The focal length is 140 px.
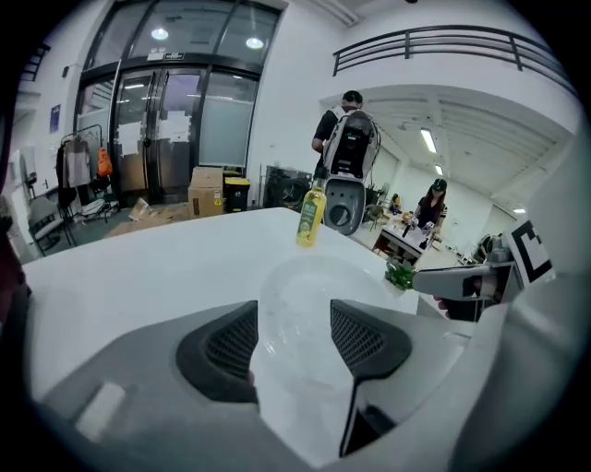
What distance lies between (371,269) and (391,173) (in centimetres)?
594.4

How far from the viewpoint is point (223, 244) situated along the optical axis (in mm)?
320

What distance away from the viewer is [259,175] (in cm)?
242.4

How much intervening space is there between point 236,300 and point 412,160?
6826mm

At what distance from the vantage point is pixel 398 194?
16.390 ft

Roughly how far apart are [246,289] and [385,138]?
524.7cm

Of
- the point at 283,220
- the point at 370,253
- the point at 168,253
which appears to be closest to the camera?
the point at 168,253

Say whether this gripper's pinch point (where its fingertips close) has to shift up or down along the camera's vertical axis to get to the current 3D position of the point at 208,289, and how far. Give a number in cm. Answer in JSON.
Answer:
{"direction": "down", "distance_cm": 4.1}

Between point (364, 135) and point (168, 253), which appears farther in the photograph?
point (364, 135)

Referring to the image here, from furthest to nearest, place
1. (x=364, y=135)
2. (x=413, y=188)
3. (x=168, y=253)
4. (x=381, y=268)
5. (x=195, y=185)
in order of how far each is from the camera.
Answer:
1. (x=413, y=188)
2. (x=195, y=185)
3. (x=364, y=135)
4. (x=381, y=268)
5. (x=168, y=253)

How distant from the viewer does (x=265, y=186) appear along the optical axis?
2200 millimetres

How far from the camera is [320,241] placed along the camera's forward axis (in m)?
0.417

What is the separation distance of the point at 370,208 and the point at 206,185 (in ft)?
12.817

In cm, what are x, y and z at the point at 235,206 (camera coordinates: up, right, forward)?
(46.3, -98.9, 219.0)

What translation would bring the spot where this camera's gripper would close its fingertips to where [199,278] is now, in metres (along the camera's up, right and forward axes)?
(-0.028, -0.181, 0.111)

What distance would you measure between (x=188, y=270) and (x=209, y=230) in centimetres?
15.7

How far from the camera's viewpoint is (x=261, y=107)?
5.887 ft

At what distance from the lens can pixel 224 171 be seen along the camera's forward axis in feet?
7.717

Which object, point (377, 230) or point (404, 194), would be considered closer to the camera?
point (377, 230)

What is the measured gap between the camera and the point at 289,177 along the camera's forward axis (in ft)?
6.255

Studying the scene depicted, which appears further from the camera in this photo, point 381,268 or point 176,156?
point 176,156

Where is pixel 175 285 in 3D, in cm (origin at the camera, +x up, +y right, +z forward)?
(-8.9, -20.9, 19.4)

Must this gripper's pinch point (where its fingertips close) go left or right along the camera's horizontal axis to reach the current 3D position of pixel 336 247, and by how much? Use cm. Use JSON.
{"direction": "right", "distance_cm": 11.7}

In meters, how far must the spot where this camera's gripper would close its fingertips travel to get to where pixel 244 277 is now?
0.175

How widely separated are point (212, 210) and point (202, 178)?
0.559m

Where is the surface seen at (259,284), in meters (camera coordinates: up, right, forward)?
(-0.091, -0.063, 0.243)

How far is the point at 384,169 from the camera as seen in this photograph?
4190 millimetres
